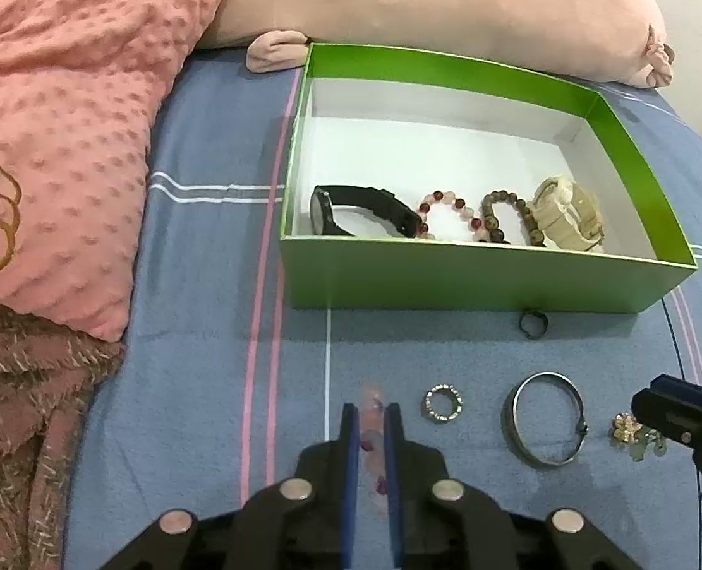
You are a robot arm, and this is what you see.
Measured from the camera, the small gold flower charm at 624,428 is twenty centimetres away.
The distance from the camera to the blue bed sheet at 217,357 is twenty-two centimetres.
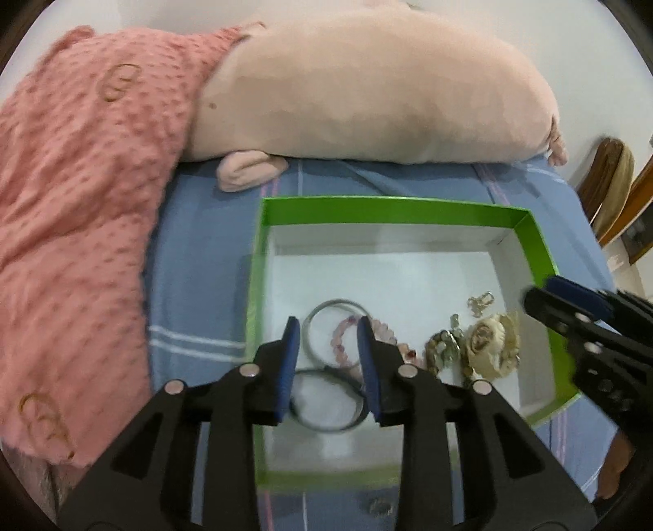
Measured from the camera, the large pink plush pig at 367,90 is twenty-three centimetres away.
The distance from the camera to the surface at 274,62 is twenty-two centimetres.
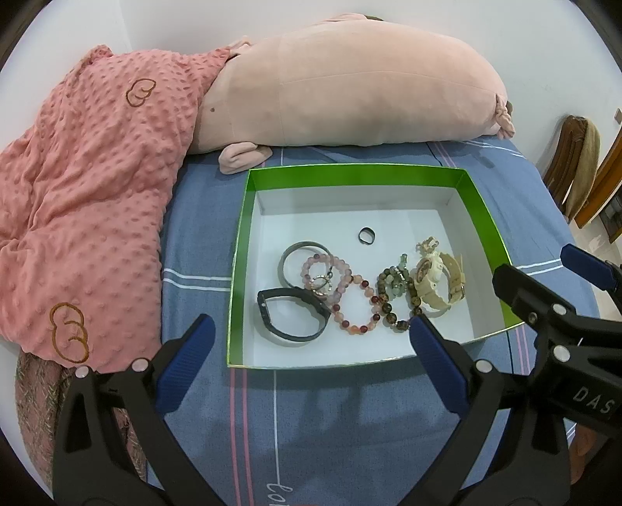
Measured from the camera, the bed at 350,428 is eighteen centimetres away.
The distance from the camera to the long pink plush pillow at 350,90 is twenty-nine centimetres.
